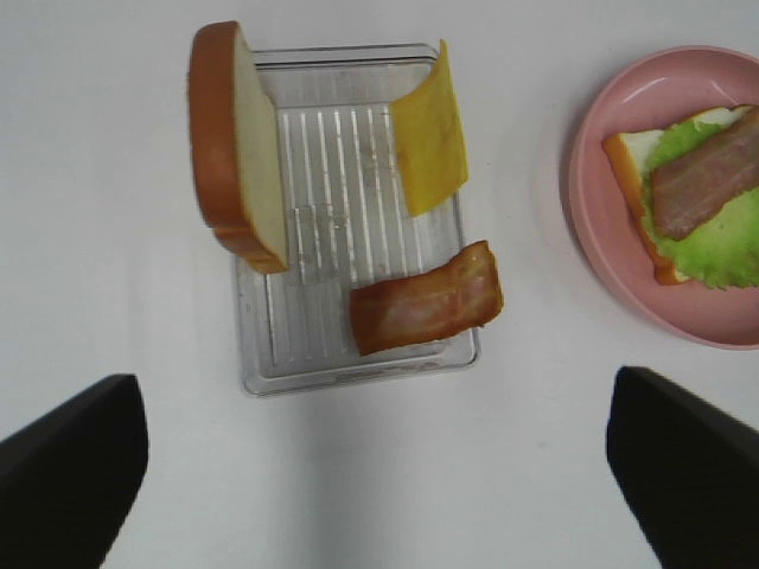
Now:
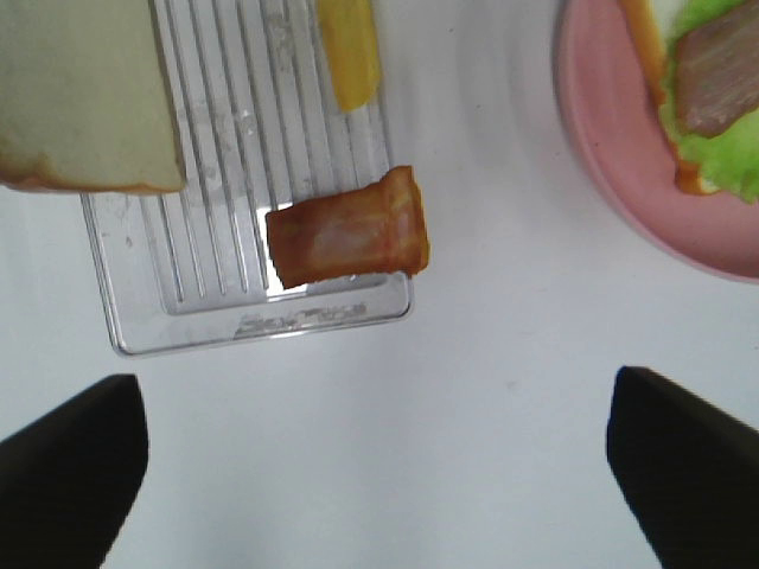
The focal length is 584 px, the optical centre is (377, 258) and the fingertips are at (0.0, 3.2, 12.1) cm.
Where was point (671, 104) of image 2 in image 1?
[650, 216]
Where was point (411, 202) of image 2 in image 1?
[487, 266]
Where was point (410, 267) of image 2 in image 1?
[482, 320]
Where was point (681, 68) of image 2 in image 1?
[655, 191]
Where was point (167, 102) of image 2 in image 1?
[282, 204]
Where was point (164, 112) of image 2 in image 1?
[282, 210]
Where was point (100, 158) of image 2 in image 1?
[264, 226]
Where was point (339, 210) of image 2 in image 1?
[407, 289]
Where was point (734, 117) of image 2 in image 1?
[693, 227]
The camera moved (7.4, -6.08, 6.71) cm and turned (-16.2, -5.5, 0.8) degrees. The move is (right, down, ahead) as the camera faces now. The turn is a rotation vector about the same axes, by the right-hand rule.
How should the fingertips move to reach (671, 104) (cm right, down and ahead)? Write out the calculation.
In image 1: (650, 216)
Lens distortion: small
Corrected for the turn = (650, 216) rotated by (16.2, 5.5, -0.8) degrees = (742, 30)
Shift in y = 30 - 104 = -74 px
Pixels from centre = 30 - 258 = -228 px
Depth = (focal length * move down - pixels from centre * move ahead) / shift = (584 * (-6.08) - (-228) * 6.71) / (-74) = (-3550.72 - (-1529.88)) / (-74) = -2020.84 / (-74) = 27.3 cm
Right of the camera: about 13.6 cm
Down from the camera: about -7.1 cm
Offset = (right, down, depth) - fingertips = (13.6, -7.1, 27.3) - (0.0, 3.2, 12.1) = (13.6, -10.3, 15.2) cm
Is that point where the fingertips would close? no
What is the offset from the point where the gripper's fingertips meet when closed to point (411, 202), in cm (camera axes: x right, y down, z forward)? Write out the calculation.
In image 1: (487, 266)
Lens distortion: small
Corrected for the turn = (487, 266) rotated by (16.2, 5.5, -0.8) degrees = (551, 93)
Shift in x = 551 - 411 = 140 px
Pixels from centre = 551 - 377 = 174 px
Depth = (focal length * move right - pixels from centre * move ahead) / shift = (584 * 7.4 - 174 * 6.71) / 140 = (4321.6 - 1167.54) / 140 = 3154.06 / 140 = 22.5 cm
Right of the camera = (x - centre x) * depth / focal length = (411 - 377) * 22.5 / 584 = 1.3 cm
Down from the camera = (y - centre y) * depth / focal length = (202 - 258) * 22.5 / 584 = -2.2 cm
Offset = (right, down, depth) - fingertips = (1.3, -2.2, 22.5) - (0.0, 3.2, 12.1) = (1.3, -5.4, 10.4) cm
Is that point where the fingertips would close? no
